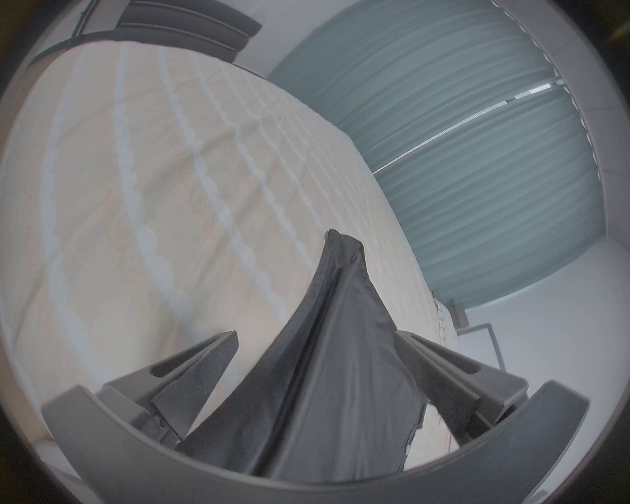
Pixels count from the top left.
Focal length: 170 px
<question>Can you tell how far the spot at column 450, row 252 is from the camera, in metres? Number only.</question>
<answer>1.29</answer>
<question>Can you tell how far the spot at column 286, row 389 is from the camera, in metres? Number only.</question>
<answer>0.13</answer>
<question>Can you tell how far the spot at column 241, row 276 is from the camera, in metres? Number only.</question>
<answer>0.14</answer>
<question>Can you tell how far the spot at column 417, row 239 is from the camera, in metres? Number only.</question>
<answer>1.40</answer>
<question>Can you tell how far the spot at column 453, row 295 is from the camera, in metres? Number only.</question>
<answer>1.43</answer>
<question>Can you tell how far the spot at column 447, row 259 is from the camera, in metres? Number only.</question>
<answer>1.33</answer>
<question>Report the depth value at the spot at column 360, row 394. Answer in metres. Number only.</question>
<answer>0.19</answer>
